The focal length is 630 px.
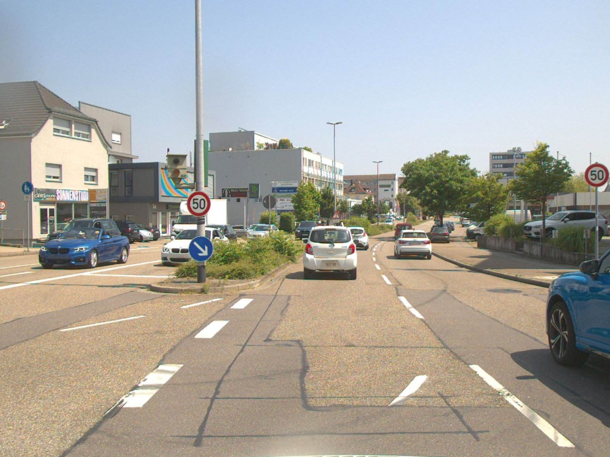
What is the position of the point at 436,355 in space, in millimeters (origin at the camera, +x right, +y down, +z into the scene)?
(1614, 1492, 7696)

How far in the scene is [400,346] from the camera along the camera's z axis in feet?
27.1

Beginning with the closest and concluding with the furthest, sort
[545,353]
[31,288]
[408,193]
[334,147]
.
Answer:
1. [545,353]
2. [31,288]
3. [334,147]
4. [408,193]

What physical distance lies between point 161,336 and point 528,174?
25.0 m

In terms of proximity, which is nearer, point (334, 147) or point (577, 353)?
point (577, 353)

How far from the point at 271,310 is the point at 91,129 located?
152 ft

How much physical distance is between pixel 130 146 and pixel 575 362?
72361 millimetres

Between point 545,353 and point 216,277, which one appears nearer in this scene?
point 545,353

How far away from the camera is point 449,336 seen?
358 inches

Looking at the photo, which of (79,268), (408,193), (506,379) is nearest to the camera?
(506,379)

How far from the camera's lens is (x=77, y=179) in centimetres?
5168

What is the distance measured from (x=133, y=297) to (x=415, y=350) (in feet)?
24.7

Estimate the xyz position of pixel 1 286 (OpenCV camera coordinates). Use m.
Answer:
(-7.37, 1.34, 15.48)

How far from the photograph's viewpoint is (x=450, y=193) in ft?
214

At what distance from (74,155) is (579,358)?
163ft

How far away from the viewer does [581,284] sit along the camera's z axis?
22.5ft

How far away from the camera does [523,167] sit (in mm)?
30034

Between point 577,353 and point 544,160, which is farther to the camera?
point 544,160

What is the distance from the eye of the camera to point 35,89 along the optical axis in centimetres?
5105

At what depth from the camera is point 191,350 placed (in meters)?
7.87

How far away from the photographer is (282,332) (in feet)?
30.9

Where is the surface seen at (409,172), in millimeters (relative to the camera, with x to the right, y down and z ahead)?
(11291, -5692, 67055)

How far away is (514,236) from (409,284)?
21825 millimetres
